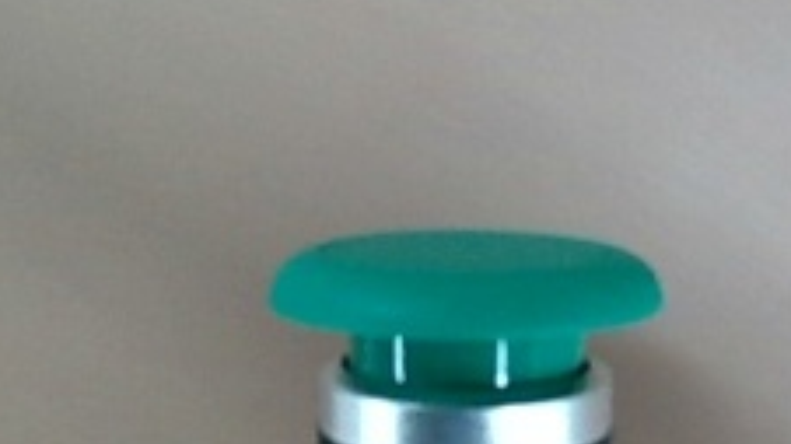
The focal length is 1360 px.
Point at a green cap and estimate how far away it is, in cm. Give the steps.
Position in the image: (453, 312)
Endpoints: (285, 316), (645, 316)
Span in pixels = 645 - 285 = 360 px
True span ≈ 3.8 cm
Distance = focal length × true span / span in pixels = 1360 × 3.8 / 360 = 14.4 cm
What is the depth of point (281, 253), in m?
0.281
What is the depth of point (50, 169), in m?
0.286
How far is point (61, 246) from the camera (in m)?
0.286
